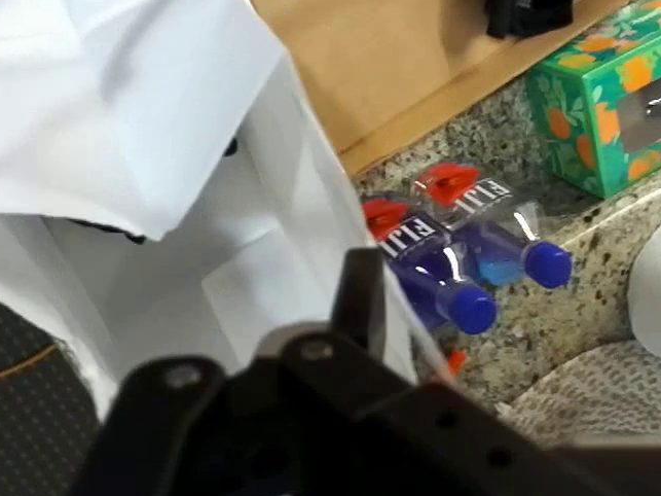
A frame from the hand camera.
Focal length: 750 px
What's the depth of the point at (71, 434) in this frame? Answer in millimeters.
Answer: 1542mm
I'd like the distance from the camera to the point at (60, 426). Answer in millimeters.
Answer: 1527mm
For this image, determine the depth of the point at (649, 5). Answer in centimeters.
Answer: 63.9cm
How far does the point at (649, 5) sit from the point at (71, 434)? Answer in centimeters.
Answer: 131.3cm
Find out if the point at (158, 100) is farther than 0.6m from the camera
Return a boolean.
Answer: false
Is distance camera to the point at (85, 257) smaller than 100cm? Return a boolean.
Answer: true
